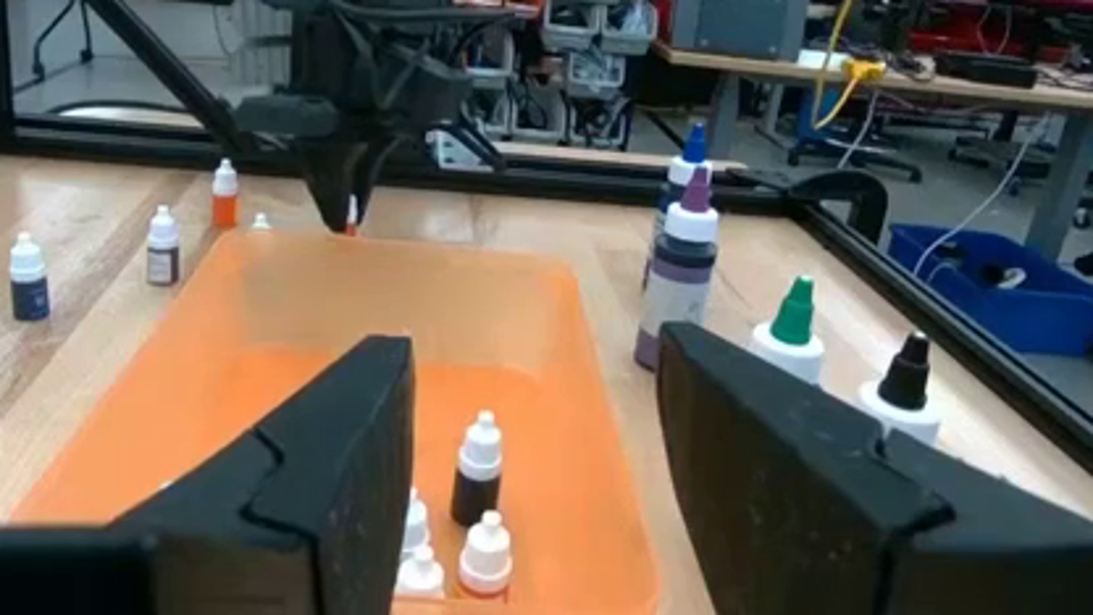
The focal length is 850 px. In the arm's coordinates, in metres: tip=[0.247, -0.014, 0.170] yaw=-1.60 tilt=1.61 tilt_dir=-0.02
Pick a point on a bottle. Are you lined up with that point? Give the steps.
Bottle: pixel (681, 269)
Going straight down, the gripper lands: below the picture
Error right in the picture ≈ 0.125 m
Error up in the picture ≈ 0.340 m
Picture right, in the arm's axes = (cos(yaw), sin(yaw)) = (cos(-1.60), sin(-1.60)) = (-0.029, -1.000)
Picture up, in the arm's axes = (-sin(yaw), cos(yaw)) = (1.000, -0.029)
Move = error right · picture right + error up · picture up = 0.125 · (-0.029, -1.000) + 0.340 · (1.000, -0.029) = (0.336, -0.135) m
Goal = tip + move = (0.247, -0.014) + (0.336, -0.135) = (0.583, -0.149) m
Length of the move = √(0.336² + (-0.135)²) = 0.362 m
Lined up (within 0.02 m)? 0.362 ≥ 0.02, so no
